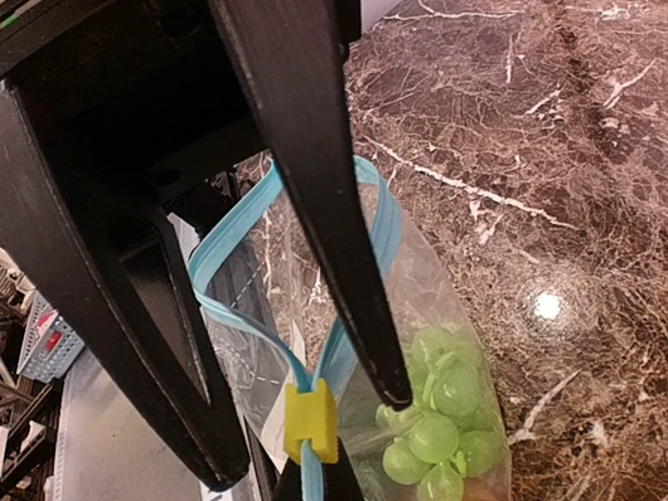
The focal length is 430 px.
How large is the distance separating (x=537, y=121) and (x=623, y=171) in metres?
0.10

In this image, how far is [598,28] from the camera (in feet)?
1.07

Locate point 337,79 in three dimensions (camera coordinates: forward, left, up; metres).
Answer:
(0.059, -0.001, 0.024)

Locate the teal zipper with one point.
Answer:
(231, 232)

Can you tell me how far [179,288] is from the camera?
91 mm

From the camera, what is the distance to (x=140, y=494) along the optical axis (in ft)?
1.24

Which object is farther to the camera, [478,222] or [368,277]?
[478,222]

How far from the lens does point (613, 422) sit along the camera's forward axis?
18.4cm

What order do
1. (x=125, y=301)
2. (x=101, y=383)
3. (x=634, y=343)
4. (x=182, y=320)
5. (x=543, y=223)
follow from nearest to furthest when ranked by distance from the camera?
(x=125, y=301), (x=182, y=320), (x=634, y=343), (x=543, y=223), (x=101, y=383)

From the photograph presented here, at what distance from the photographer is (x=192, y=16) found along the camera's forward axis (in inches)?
2.63

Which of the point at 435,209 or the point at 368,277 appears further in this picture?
the point at 435,209

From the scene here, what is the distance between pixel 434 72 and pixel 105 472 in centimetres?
62.8

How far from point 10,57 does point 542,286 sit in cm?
28.1

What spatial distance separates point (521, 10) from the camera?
0.42m

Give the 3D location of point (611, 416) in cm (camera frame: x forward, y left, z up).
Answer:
(18.6, -14.8, -8.9)

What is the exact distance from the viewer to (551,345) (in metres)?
0.23

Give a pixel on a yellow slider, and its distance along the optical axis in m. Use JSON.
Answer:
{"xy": [310, 424], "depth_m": 0.078}

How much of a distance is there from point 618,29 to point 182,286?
1.410ft

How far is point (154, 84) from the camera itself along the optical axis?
0.09 metres
